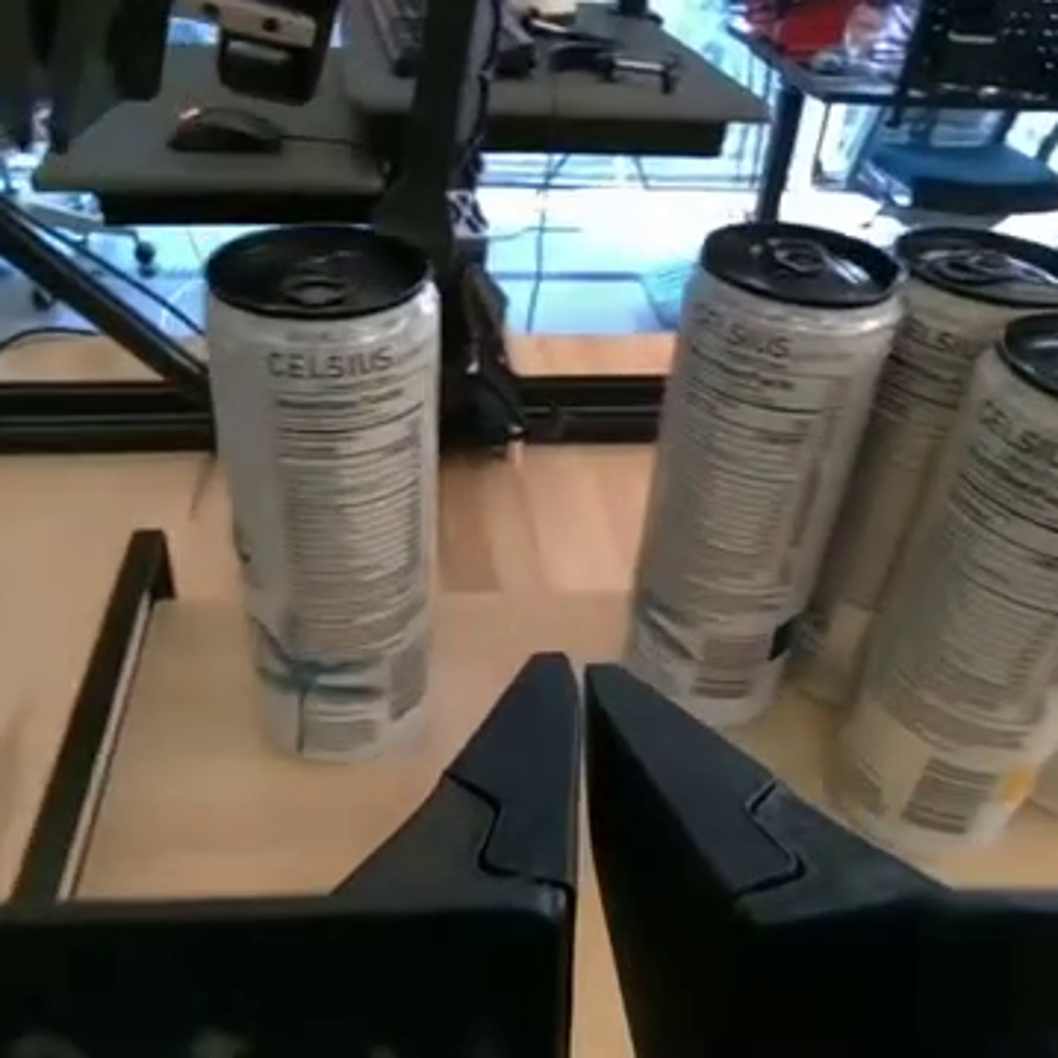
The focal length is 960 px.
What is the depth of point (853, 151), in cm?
294.5
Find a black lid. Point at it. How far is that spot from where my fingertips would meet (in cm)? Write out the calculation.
Where the fingertips would meet: pixel (604, 692), depth ≈ 10.9 cm
Black lid: pixel (305, 269), depth ≈ 22.9 cm
Forward = object depth - fingertip depth = 22.9 - 10.9 = 12.0 cm
Right of the fingertips ≈ -6.0 cm
Down from the fingertips ≈ -8.1 cm
Straight-line distance = √(forward² + right² + down²) = √(12.0² + (-6.0)² + (-8.1)²) = 15.7 cm
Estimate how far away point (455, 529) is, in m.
0.650
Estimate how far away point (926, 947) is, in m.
0.037
